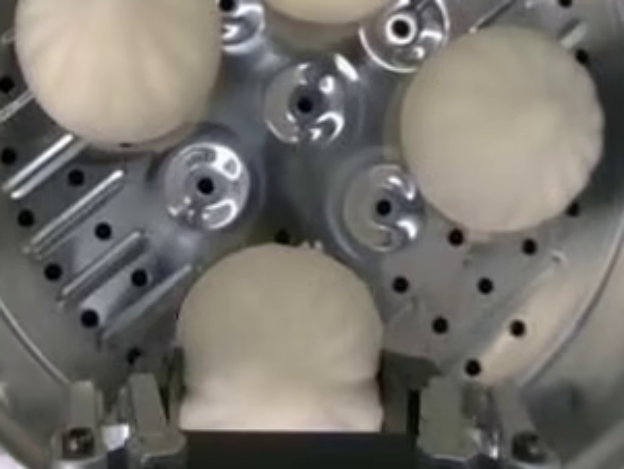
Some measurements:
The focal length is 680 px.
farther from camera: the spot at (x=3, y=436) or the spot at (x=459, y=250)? The spot at (x=459, y=250)
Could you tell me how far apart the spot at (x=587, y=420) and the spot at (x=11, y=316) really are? 20.6 centimeters
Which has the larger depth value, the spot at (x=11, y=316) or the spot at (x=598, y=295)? The spot at (x=598, y=295)
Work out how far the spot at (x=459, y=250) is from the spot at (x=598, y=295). 5.8 centimeters
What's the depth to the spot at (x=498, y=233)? 28.6 centimeters
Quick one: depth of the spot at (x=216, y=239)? 26.6 centimeters
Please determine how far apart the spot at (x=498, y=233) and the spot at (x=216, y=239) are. 11.5 centimeters
